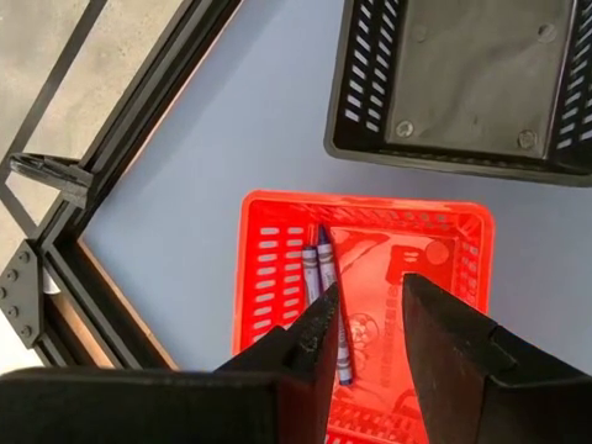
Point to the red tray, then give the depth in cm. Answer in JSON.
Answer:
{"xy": [275, 234], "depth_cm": 21.7}

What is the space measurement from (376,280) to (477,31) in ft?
0.470

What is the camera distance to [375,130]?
0.210 meters

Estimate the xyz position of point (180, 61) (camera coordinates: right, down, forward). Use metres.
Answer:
(-0.077, -0.108, 0.273)

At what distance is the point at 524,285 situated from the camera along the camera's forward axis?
0.195 meters

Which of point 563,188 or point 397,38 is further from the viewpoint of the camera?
point 397,38

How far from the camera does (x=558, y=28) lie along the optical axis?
185 millimetres

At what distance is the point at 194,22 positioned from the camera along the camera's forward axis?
0.261 m

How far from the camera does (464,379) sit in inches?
2.58

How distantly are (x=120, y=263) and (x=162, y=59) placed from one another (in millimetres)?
150

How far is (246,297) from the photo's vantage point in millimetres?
201

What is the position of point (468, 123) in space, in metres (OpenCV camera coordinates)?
(0.090, -0.051, 0.203)

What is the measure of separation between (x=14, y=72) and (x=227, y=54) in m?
1.778

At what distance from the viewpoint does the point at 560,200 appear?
18.8cm

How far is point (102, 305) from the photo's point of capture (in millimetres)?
300

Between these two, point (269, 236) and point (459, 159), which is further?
point (269, 236)

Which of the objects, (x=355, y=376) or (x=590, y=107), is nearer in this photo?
(x=590, y=107)

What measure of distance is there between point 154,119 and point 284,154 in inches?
4.14
